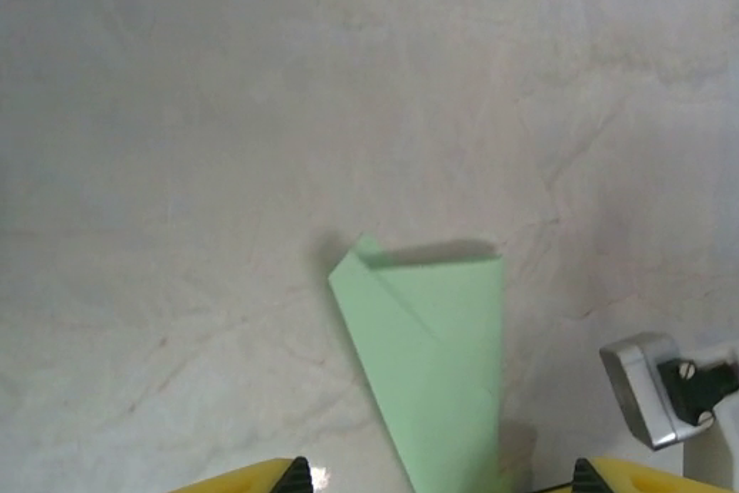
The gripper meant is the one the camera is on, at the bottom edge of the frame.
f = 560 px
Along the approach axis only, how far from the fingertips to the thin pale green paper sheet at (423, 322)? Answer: The along-axis distance from the fingertips to the thin pale green paper sheet at (423, 322) works out to 4.4 inches.
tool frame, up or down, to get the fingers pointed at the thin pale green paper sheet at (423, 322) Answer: In the tool frame, the vertical direction toward the thin pale green paper sheet at (423, 322) is down.
